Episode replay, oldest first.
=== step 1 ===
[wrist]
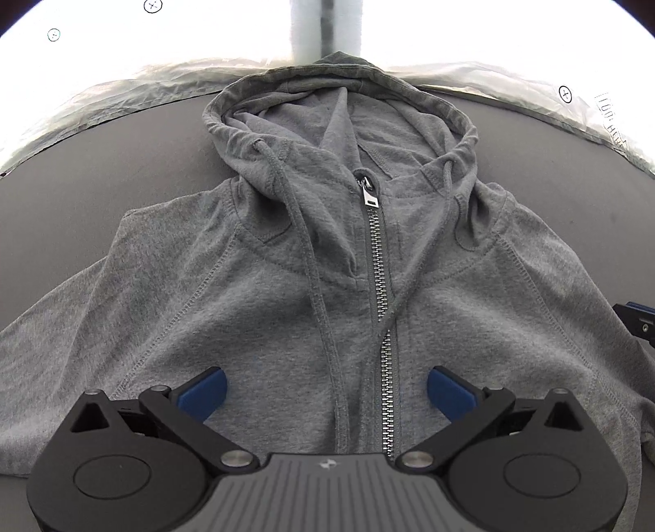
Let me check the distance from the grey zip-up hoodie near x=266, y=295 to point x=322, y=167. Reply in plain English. Estimated: 8.6 cm.
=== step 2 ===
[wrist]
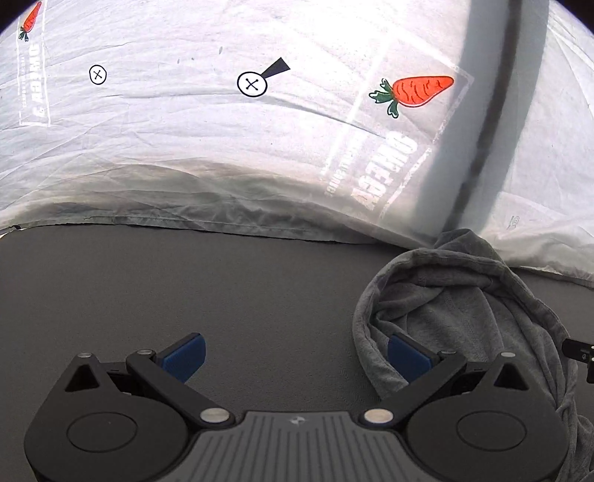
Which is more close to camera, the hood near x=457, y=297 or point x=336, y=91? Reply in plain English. Closer: point x=336, y=91
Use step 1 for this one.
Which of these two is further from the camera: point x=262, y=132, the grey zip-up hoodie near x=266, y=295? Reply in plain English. Point x=262, y=132 is deeper.
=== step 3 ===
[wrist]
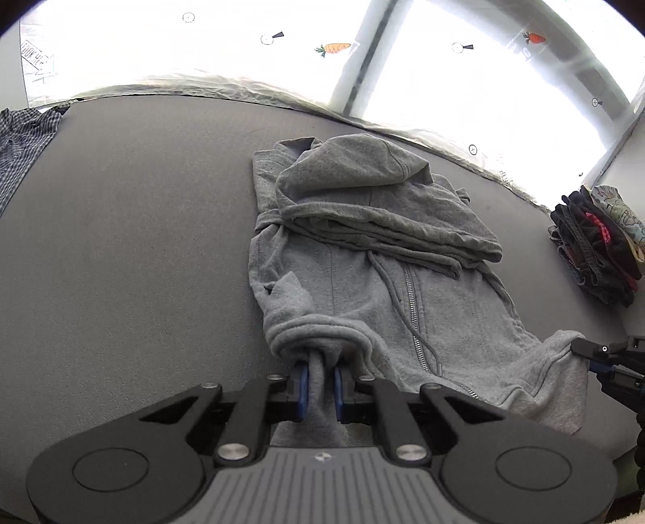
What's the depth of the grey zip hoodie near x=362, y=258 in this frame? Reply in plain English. I'd say 33.0 cm.
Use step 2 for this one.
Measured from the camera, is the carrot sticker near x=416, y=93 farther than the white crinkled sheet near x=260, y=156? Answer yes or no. no
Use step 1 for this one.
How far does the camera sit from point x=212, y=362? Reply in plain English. Estimated at 14.7 cm.
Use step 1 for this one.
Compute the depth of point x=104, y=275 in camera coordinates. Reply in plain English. About 15.7 cm.
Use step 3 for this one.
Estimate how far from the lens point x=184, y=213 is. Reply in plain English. It's roughly 30.6 cm from the lens.
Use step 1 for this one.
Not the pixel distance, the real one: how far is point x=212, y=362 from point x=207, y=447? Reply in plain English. Estimated: 8.8 cm.
